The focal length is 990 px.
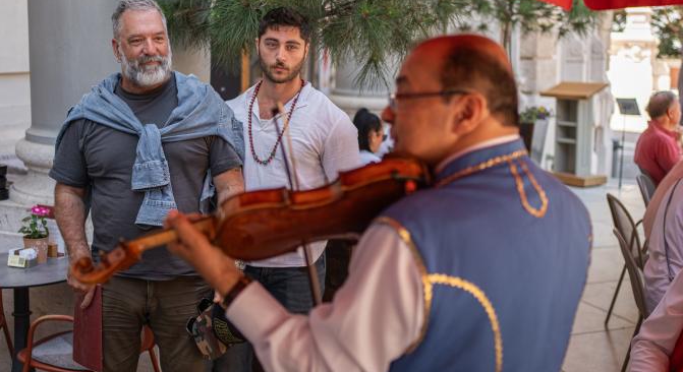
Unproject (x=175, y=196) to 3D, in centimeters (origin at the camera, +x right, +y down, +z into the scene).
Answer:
(-60, 4, 360)

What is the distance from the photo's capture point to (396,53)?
4999 mm

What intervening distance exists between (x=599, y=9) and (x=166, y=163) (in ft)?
7.78

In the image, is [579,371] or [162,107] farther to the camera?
[579,371]

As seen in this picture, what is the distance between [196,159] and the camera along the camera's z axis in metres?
3.64

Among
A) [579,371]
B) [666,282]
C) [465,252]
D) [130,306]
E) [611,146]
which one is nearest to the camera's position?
[465,252]

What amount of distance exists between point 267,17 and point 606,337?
12.0 ft

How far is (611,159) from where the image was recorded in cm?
1542

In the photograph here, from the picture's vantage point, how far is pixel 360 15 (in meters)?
4.60

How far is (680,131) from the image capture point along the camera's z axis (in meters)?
9.96

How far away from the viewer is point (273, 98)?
3.97m

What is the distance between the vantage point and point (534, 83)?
1847cm

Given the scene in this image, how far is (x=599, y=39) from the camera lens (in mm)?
19957

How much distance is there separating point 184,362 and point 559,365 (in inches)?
75.9

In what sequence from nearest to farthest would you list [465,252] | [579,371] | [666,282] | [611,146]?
[465,252], [666,282], [579,371], [611,146]

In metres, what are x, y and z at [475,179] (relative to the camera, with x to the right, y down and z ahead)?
(0.25, -0.01, 1.89)

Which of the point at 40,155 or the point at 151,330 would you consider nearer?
the point at 151,330

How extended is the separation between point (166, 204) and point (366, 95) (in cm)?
602

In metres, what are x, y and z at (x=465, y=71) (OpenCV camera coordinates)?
(0.23, -0.22, 1.87)

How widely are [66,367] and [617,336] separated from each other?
3805 millimetres

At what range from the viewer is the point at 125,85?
12.1ft

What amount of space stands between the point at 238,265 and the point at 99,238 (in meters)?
0.73

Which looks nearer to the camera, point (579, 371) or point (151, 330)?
point (151, 330)
